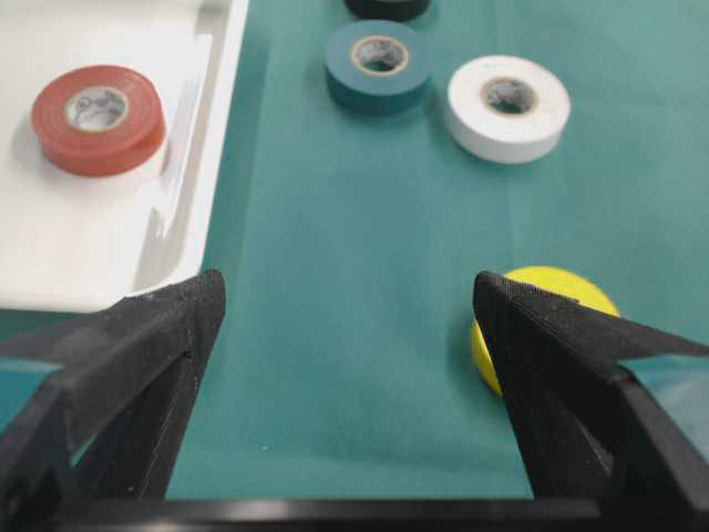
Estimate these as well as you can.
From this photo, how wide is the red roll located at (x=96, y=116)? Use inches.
Around 2.8 in
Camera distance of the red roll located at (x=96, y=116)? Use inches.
Around 16.8 in
